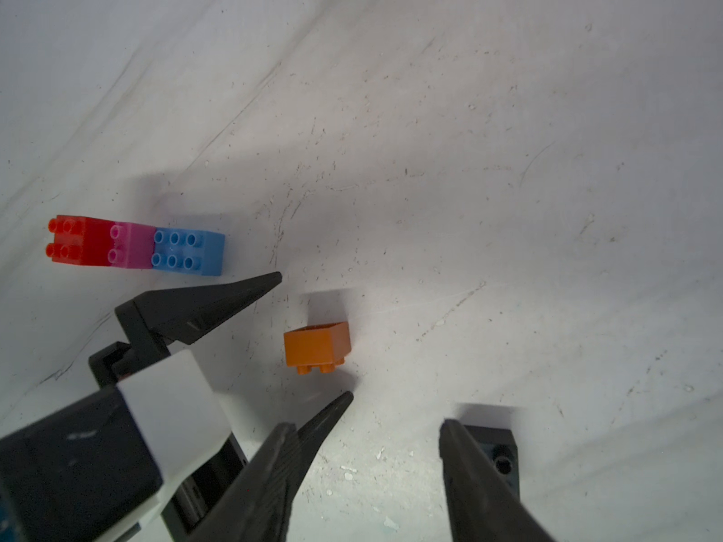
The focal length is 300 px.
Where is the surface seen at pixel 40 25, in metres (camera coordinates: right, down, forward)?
(-0.352, -0.251, 0.332)

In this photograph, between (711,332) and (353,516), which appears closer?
(711,332)

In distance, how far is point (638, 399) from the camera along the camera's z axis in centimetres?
16.0

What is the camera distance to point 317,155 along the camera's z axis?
222mm

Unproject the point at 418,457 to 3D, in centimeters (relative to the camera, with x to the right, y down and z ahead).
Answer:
(3.5, 10.8, 19.2)

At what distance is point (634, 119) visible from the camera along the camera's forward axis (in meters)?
0.164

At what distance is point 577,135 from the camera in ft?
0.566

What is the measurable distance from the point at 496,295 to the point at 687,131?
0.125 m

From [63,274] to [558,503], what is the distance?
438 millimetres

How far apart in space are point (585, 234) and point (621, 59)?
0.094 m

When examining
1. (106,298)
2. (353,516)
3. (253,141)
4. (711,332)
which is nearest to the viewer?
(711,332)

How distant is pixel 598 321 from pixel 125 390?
0.700 ft

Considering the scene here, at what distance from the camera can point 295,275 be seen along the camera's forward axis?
224 mm

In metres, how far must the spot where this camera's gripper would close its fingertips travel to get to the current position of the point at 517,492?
0.113

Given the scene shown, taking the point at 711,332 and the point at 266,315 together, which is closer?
the point at 711,332

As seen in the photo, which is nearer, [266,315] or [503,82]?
[503,82]

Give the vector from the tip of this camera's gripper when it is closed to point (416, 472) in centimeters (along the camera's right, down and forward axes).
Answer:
(3.3, 6.8, 9.6)

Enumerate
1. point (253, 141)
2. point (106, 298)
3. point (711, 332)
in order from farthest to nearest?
1. point (106, 298)
2. point (253, 141)
3. point (711, 332)

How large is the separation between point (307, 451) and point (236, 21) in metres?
0.305

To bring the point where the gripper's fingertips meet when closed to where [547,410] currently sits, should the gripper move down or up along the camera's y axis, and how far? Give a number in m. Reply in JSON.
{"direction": "down", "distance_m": 0.025}

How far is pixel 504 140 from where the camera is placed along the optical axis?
0.604 ft

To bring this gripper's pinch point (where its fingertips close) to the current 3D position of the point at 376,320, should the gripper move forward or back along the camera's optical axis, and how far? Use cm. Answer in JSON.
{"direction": "forward", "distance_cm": 10.8}

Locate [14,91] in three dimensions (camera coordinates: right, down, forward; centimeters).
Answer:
(-38.9, -18.8, 34.1)

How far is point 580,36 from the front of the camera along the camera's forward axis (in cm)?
17.3

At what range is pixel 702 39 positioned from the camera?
0.512 feet

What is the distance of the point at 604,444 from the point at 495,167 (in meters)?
0.155

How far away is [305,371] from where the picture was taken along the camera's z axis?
18.9 cm
